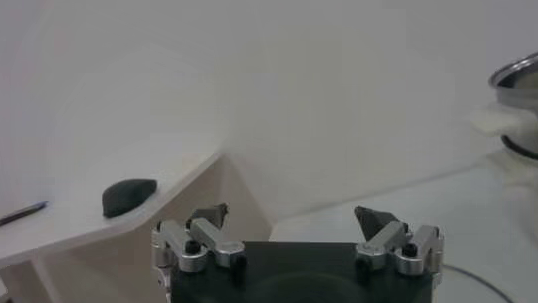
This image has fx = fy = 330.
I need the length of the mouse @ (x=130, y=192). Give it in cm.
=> Roughly 8.8 cm.
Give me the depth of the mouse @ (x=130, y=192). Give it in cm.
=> Roughly 48.7 cm.
